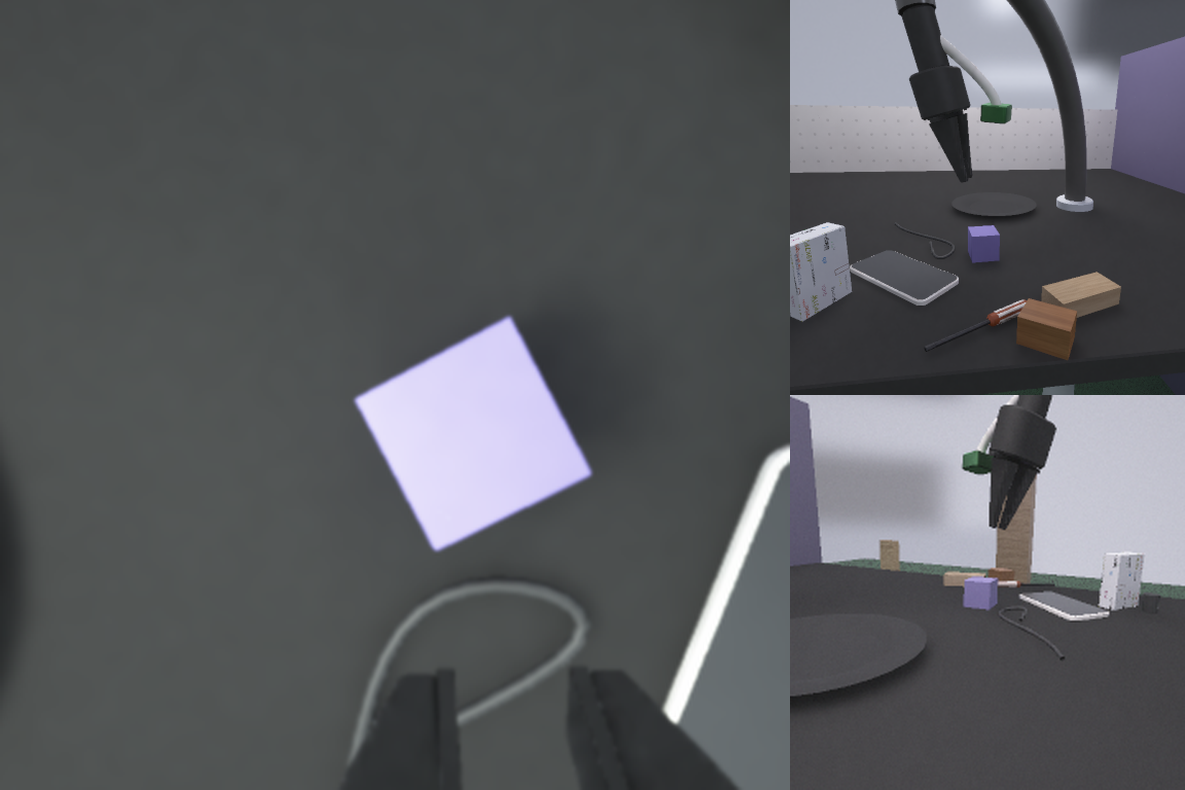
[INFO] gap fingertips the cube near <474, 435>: 3.4 inches
